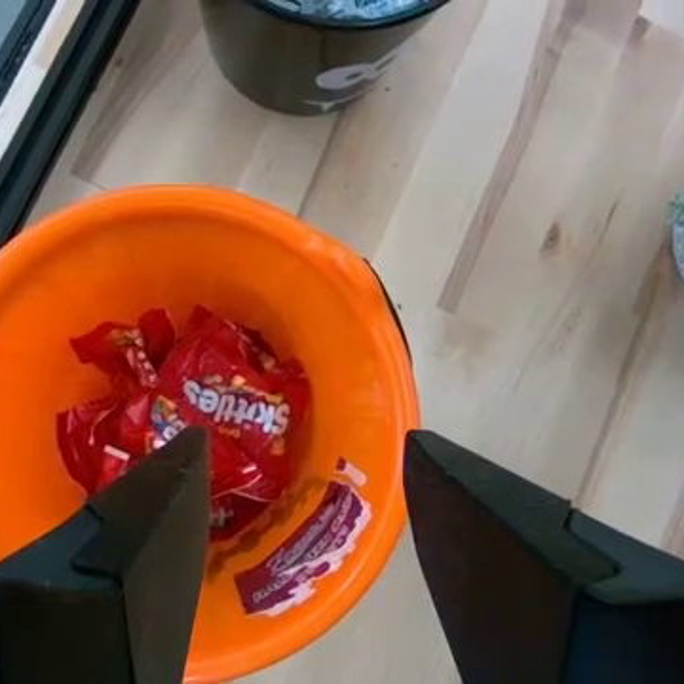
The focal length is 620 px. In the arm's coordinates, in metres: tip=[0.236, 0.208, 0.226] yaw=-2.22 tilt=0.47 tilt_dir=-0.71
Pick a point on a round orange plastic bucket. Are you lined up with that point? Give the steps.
Round orange plastic bucket: at (175, 247)
Going straight down, the gripper lands at: (268, 435)
Gap right in the picture ≈ -0.037 m
Gap up in the picture ≈ 0.071 m
Picture right, in the arm's axes = (cos(yaw), sin(yaw)) = (cos(-2.22), sin(-2.22)) = (-0.605, -0.797)
Picture up, in the arm's axes = (-sin(yaw), cos(yaw)) = (0.797, -0.605)
Move = gap right × picture right + gap up × picture up = -0.037 × (-0.605, -0.797) + 0.071 × (0.797, -0.605) = (0.079, -0.013) m
Target = tip + move = (0.236, 0.208) + (0.079, -0.013) = (0.315, 0.195) m
Length of the move = √(0.079² + (-0.013)²) = 0.080 m
Lined up (within 0.02 m)? 0.080 ≥ 0.02, so no
